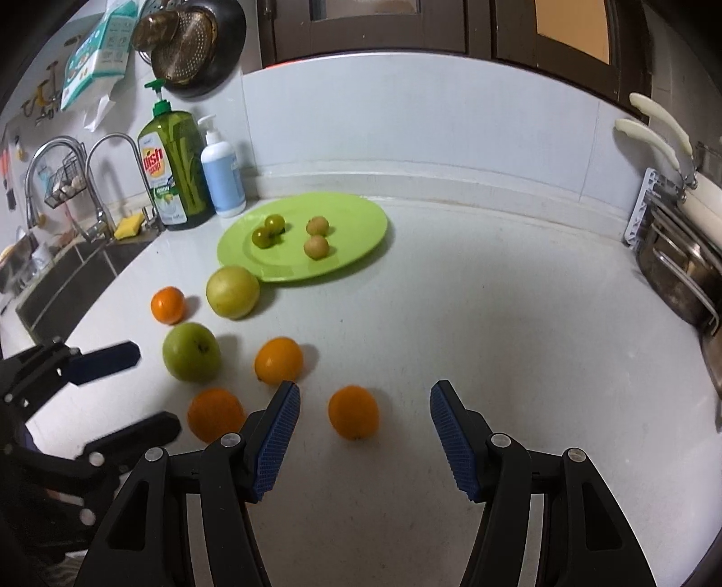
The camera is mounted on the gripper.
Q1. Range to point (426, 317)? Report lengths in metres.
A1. Its depth is about 0.246 m.

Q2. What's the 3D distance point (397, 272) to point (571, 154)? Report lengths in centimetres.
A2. Approximately 37.0 cm.

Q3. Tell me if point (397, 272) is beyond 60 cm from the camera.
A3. No

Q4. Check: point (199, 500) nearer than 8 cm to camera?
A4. No

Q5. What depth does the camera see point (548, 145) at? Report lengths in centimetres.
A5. I'd estimate 31.1 cm.

